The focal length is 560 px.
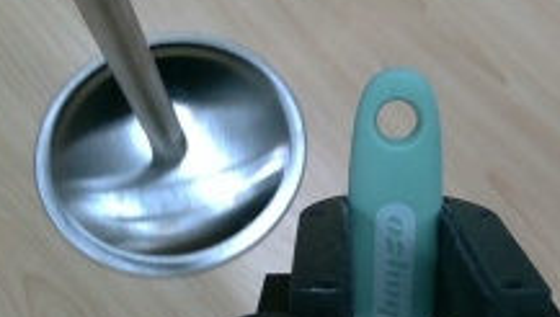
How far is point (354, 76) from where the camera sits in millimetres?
342

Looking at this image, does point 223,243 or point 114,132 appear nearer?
point 223,243

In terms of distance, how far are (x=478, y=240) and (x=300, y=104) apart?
25.4 cm

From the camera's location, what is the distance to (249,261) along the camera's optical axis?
11.56 inches

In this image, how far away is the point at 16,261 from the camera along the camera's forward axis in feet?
0.977

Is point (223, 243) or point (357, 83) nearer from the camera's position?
point (223, 243)

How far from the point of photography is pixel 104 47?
0.751 feet

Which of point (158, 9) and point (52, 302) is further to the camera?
point (158, 9)

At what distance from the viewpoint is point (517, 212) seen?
0.298 metres

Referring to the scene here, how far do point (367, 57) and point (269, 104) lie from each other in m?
0.069

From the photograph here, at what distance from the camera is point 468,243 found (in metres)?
0.085

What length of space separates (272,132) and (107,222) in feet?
0.329

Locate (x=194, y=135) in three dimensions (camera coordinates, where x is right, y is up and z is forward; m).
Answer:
(-0.046, 0.012, 0.325)

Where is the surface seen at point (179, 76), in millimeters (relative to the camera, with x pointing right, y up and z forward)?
(-57, 47, 342)

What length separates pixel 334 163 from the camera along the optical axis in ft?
1.038

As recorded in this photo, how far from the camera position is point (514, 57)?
0.342 metres

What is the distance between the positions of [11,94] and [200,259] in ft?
0.495
